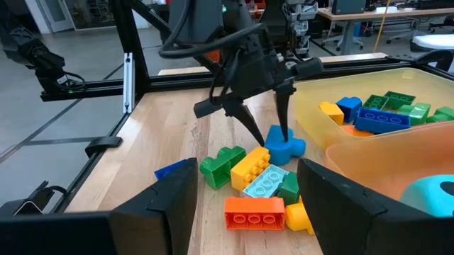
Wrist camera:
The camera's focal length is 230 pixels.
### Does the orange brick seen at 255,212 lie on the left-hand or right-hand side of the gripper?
right

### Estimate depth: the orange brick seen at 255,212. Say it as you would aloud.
nine inches

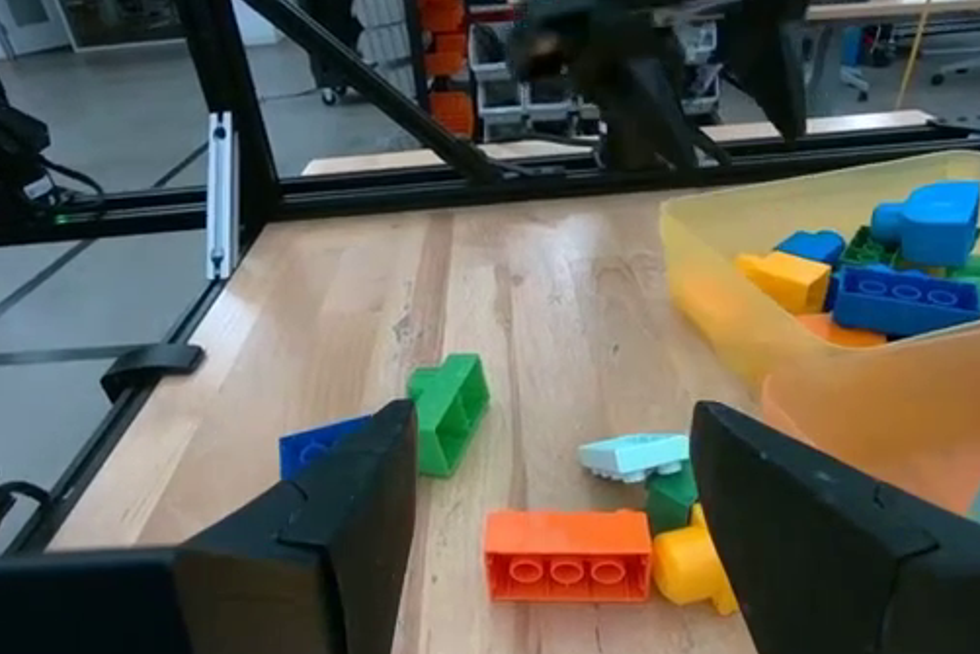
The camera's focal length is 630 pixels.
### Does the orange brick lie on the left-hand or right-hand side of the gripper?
right

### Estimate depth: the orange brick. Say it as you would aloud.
nine inches

